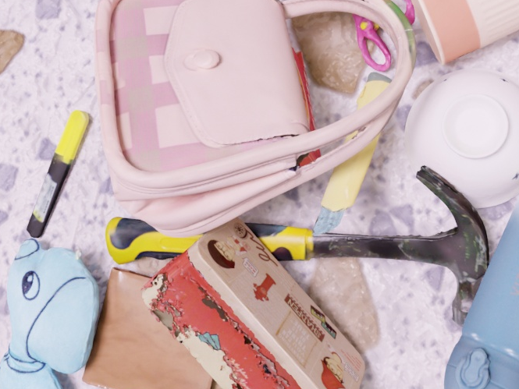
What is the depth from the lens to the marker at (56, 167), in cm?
65.3
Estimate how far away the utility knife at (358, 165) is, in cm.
56.3
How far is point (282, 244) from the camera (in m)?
0.572
